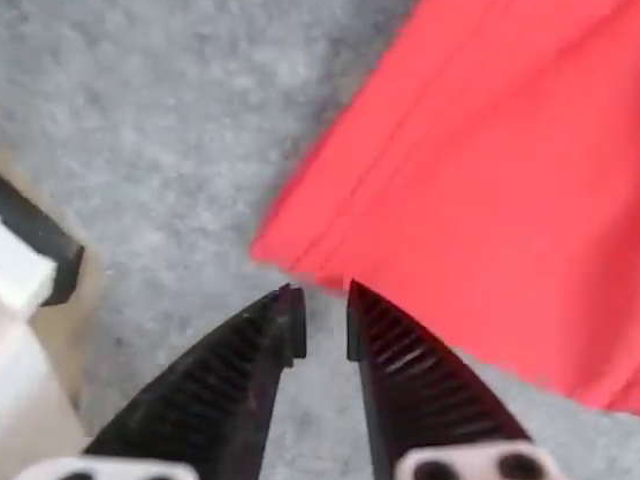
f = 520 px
- Give me the depth of the spot at x=402, y=54.
- 10.2cm.
- So how far away from us is the spot at x=611, y=94 in this picture?
- 11.2cm.
- How far away from the viewer does the spot at x=317, y=159 sit?
- 11.2cm.
- For this image, determine the depth of the spot at x=401, y=115.
- 10.8cm.
- For this image, determine the depth of the spot at x=126, y=66.
- 10.4cm.
